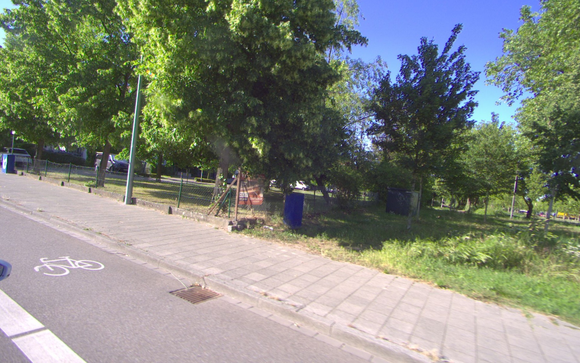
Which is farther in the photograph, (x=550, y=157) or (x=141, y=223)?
(x=550, y=157)

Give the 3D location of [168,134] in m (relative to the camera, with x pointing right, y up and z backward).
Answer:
(-3.88, 1.67, -9.39)

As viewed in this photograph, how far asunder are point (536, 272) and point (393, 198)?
13.7 metres

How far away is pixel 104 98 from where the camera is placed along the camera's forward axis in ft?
36.5

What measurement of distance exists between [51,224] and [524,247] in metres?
10.5

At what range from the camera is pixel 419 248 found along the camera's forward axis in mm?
6409

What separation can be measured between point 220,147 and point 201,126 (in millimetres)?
1629

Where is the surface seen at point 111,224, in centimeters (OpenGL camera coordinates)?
(-408, -77, -678)

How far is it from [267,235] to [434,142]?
19.0ft

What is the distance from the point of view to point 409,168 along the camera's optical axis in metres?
9.27

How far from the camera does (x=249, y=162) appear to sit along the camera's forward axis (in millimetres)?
7998

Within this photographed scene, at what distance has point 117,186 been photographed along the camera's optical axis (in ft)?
49.2

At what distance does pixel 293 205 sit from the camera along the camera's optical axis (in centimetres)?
859

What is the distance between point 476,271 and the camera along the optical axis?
231 inches

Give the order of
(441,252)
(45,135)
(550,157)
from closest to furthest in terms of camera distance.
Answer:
(441,252) → (550,157) → (45,135)

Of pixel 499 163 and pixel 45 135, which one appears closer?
pixel 45 135

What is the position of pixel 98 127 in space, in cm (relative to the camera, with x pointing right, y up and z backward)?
(-743, 231, -1149)

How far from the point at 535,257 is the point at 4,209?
12.7 meters

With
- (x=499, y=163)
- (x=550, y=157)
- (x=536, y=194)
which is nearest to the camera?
(x=550, y=157)

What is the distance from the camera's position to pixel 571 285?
5.21 meters

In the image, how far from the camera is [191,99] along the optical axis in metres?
7.14

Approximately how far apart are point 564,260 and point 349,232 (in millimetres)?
4874

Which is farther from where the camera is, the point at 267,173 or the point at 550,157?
the point at 550,157
